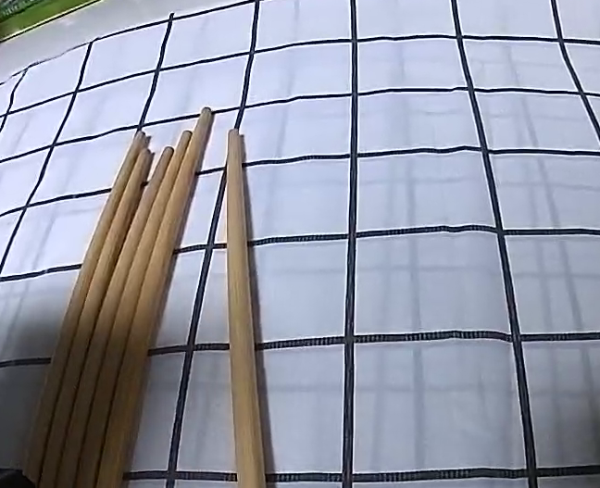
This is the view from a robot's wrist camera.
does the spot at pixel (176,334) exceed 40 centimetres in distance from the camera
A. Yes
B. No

B. No

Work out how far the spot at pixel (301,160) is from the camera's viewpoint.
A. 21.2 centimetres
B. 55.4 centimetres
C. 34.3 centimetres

A. 21.2 centimetres

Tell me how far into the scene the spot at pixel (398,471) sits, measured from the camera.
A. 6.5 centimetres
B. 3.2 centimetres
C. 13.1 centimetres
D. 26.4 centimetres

C. 13.1 centimetres

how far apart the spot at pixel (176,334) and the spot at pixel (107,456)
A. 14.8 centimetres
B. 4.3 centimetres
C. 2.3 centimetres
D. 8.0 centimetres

B. 4.3 centimetres

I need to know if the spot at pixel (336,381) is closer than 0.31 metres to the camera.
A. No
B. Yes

B. Yes

